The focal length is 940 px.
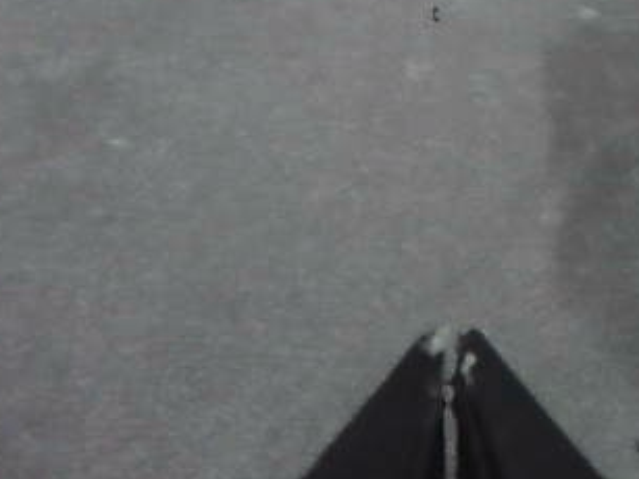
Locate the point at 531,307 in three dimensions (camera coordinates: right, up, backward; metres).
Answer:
(0.066, -0.021, -0.291)

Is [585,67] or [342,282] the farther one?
[585,67]

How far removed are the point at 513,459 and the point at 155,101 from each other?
325 millimetres

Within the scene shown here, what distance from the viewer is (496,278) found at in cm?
30.2

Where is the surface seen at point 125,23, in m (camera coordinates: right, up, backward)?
(-0.089, 0.100, -0.446)

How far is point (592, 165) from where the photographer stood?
13.71 inches

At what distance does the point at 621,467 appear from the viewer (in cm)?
24.5

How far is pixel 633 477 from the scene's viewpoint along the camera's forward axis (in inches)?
9.57

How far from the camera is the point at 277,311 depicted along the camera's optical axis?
0.295 metres

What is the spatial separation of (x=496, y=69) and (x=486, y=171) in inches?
3.08

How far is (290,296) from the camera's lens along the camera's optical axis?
0.982ft

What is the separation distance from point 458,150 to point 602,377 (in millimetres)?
120

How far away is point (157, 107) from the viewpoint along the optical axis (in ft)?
1.276

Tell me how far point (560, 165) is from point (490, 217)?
0.044 metres

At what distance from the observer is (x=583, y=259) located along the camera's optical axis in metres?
0.307

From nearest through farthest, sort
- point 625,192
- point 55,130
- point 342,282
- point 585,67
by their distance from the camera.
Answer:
point 342,282 → point 625,192 → point 55,130 → point 585,67

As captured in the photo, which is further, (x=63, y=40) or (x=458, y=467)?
(x=63, y=40)

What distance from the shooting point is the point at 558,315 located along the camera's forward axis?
0.946 feet

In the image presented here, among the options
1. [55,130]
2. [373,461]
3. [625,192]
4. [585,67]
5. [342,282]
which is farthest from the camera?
[585,67]

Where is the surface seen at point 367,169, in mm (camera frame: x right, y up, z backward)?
(17, 26, -351)

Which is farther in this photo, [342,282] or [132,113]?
[132,113]

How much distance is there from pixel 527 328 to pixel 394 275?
0.047 metres

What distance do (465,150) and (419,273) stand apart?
0.073 m
